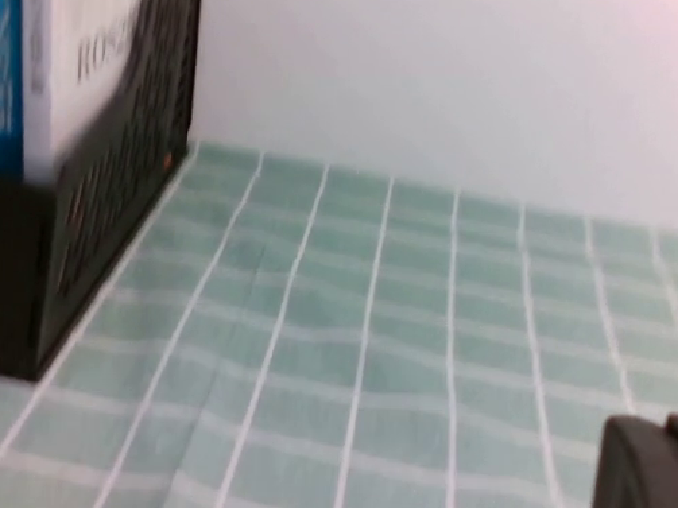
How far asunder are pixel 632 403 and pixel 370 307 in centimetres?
14.9

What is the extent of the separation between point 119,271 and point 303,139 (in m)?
0.194

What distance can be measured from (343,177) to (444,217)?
0.081 meters

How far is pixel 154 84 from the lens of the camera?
1.528 feet

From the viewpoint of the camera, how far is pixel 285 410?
38.8 centimetres

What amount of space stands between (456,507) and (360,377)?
0.085 meters

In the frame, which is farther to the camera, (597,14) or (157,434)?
(597,14)

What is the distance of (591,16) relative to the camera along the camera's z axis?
529 millimetres

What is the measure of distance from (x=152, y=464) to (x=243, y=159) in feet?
0.961

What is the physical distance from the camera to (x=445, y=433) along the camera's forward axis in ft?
1.294

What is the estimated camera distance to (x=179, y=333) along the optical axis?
0.420m

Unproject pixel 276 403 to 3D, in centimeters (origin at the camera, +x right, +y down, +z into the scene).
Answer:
(-3.0, 7.2, 39.0)

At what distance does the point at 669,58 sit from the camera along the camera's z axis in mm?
540

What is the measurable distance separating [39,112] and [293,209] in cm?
22.4

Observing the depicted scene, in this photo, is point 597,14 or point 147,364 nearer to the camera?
point 147,364

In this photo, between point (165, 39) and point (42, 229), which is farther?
point (165, 39)

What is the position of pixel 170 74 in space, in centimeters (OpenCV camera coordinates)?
(-10.4, -11.1, 50.0)

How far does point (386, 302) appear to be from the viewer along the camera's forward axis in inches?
18.73

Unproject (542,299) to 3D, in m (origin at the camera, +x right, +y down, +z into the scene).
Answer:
(0.126, 0.028, 0.506)

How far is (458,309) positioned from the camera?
19.02 inches

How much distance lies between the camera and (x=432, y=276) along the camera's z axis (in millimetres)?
506
